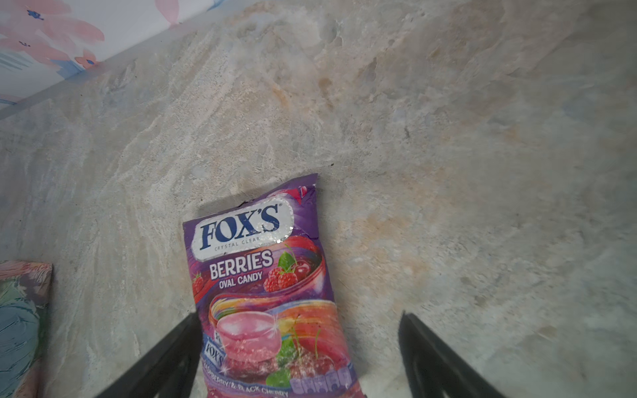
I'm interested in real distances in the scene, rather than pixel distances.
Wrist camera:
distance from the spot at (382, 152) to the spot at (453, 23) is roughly 10 cm
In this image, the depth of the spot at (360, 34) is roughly 19 cm.
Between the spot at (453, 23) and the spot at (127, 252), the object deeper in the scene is the spot at (127, 252).
